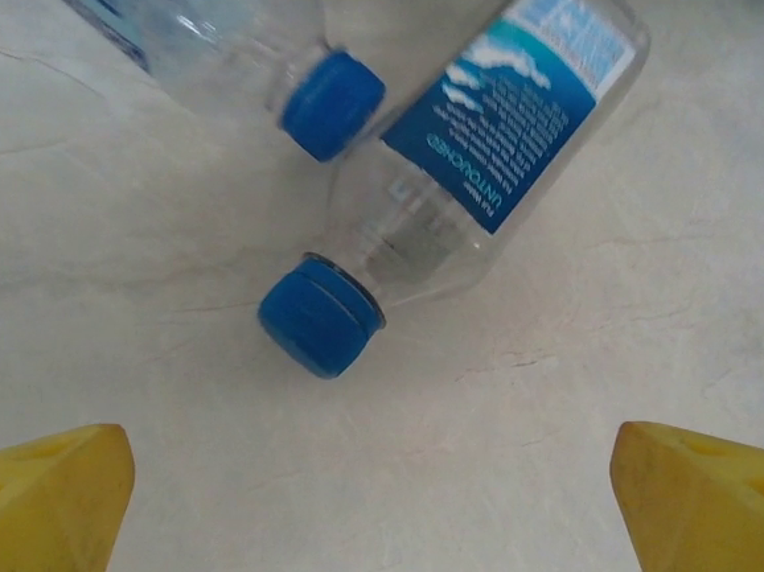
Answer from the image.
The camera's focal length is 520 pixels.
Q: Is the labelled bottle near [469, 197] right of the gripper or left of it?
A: Right
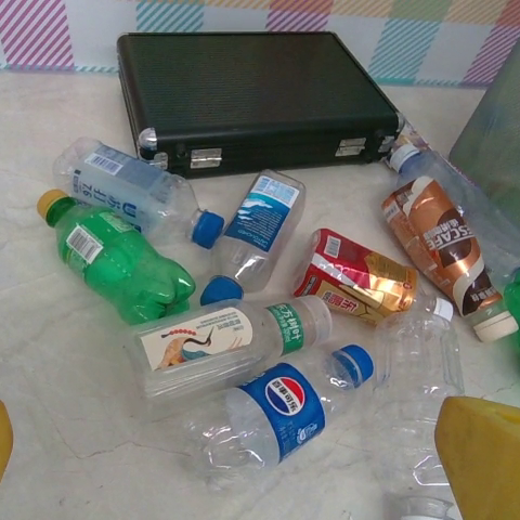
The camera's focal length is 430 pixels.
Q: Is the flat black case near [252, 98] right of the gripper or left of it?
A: Right
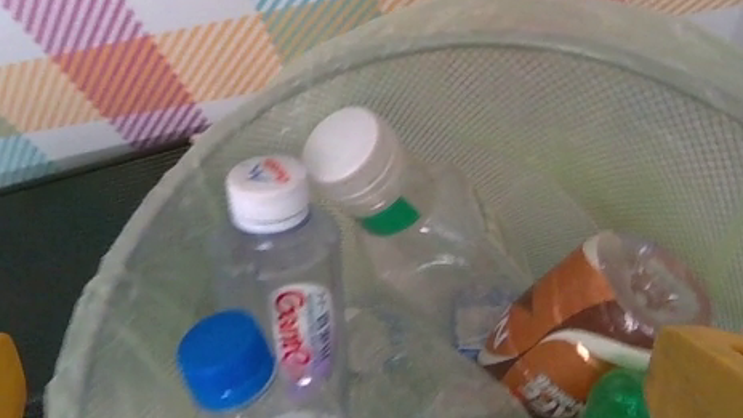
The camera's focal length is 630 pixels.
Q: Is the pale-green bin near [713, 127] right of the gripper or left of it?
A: Right
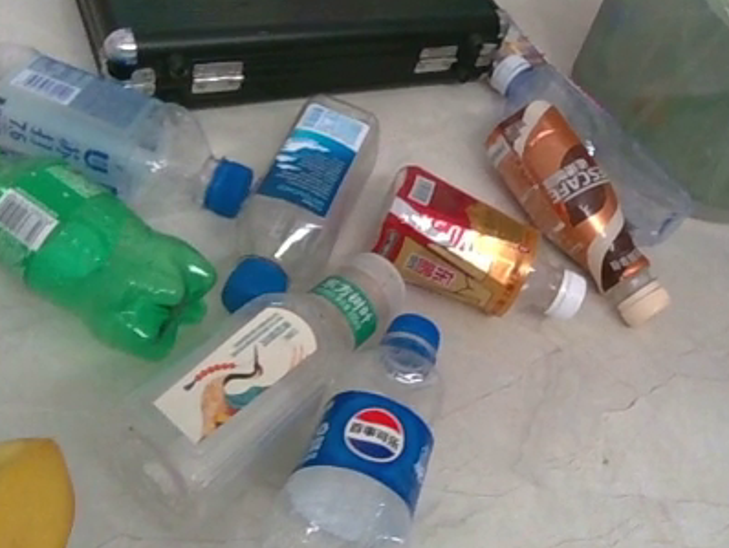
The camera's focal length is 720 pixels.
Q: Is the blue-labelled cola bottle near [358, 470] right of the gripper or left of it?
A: Left
